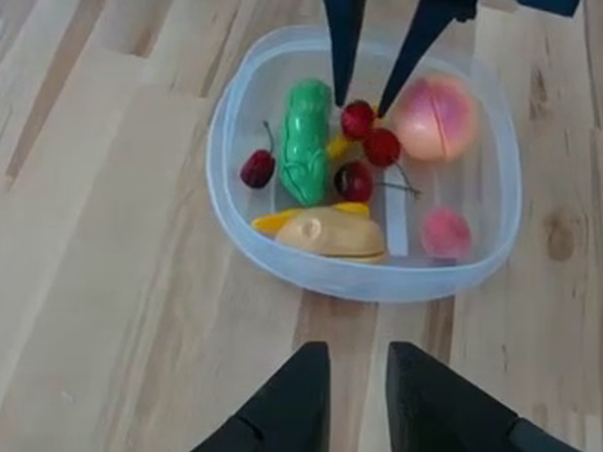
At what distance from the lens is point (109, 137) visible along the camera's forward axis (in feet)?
1.21

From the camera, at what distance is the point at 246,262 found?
0.33 metres

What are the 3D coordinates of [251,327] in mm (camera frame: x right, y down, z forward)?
(-27, 55, 315)

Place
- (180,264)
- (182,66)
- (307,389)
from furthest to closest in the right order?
(182,66)
(180,264)
(307,389)

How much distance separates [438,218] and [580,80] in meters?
0.19

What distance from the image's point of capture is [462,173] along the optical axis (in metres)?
0.37

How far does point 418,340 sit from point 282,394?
254mm

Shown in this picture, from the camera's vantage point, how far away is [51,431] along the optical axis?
27.7cm

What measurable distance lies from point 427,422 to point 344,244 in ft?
0.73

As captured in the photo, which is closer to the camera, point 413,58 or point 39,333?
point 39,333

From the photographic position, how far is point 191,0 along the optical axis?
0.43 m

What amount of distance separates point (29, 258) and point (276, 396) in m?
0.28

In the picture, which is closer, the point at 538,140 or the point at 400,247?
the point at 400,247

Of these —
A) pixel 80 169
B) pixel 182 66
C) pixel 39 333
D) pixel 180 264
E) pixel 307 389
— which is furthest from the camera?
pixel 182 66

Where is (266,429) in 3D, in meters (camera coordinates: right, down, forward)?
(-0.004, 0.025, 0.069)

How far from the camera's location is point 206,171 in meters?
0.36

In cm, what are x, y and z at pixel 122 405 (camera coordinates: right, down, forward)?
(-8.9, 8.9, 28.7)

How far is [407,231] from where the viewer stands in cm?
35.0

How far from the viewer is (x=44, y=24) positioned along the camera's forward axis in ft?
1.34

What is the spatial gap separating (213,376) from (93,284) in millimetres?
83

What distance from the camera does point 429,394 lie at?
81 mm

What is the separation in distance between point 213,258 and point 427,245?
0.400 feet
